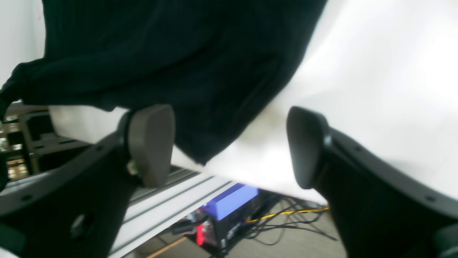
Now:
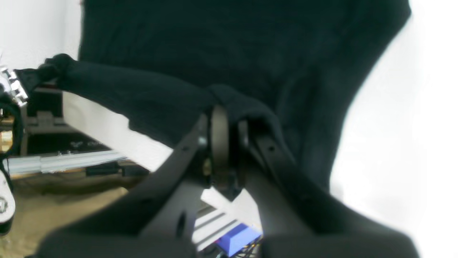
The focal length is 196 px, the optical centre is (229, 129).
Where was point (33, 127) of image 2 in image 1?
[39, 149]
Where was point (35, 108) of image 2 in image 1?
[36, 132]
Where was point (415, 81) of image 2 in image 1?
out of view
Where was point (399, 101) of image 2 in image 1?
out of view
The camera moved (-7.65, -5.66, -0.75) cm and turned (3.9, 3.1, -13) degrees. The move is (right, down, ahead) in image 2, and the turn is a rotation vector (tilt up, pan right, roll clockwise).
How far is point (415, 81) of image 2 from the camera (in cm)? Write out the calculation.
Same point in image 1: out of view, so can't triangulate
Depth ≈ 12.6 cm
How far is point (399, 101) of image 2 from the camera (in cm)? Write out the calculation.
Same point in image 1: out of view, so can't triangulate
Depth ≈ 13.1 cm
